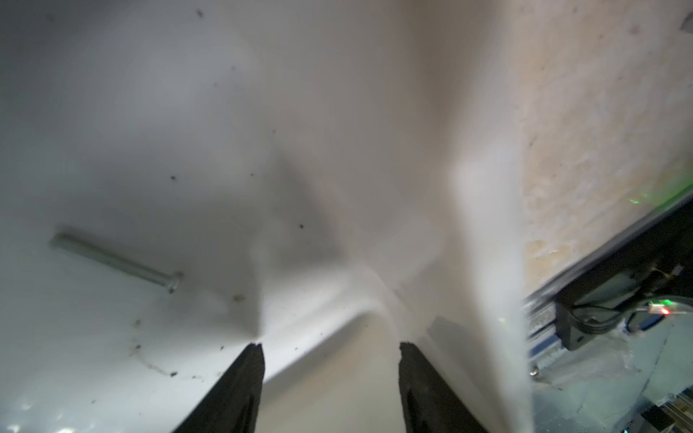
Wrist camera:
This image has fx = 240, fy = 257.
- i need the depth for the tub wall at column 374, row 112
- That's 3.1 inches.
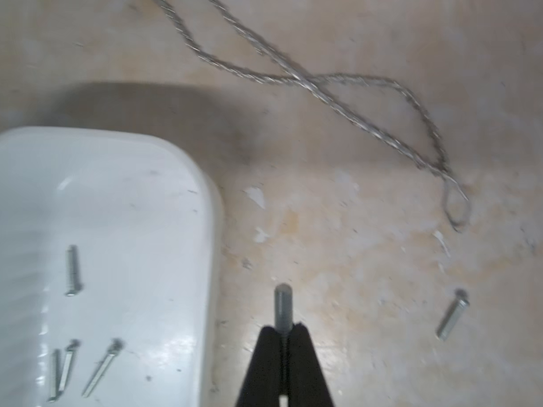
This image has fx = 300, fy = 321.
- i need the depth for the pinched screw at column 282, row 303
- That's 2.9 inches.
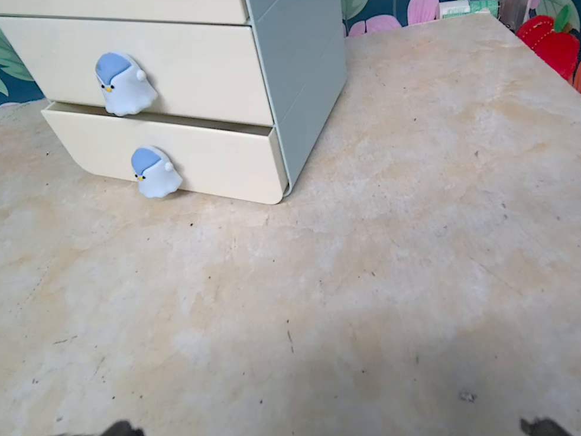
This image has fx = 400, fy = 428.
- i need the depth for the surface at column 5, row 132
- That's 15.2 inches.
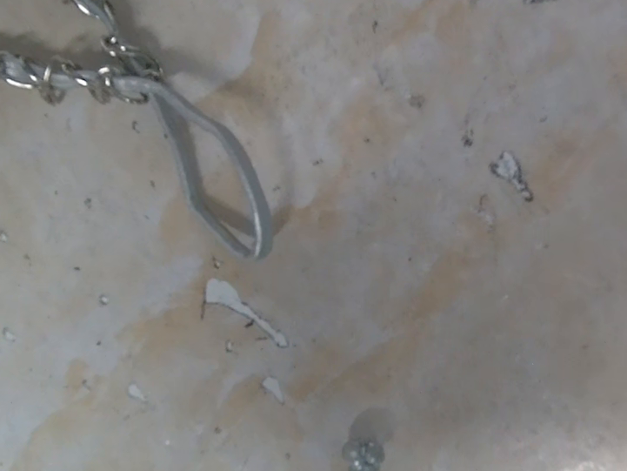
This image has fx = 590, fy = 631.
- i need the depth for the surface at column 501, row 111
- That's 5.0 inches.
